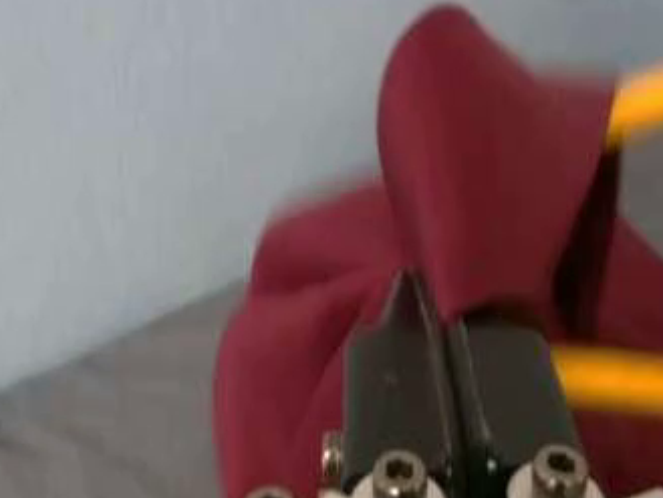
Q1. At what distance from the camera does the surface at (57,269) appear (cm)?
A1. 60.8 cm.

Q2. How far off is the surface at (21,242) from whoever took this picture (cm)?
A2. 58.7 cm.

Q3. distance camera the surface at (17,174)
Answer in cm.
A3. 55.5 cm.

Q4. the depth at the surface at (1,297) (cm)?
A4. 60.9 cm.

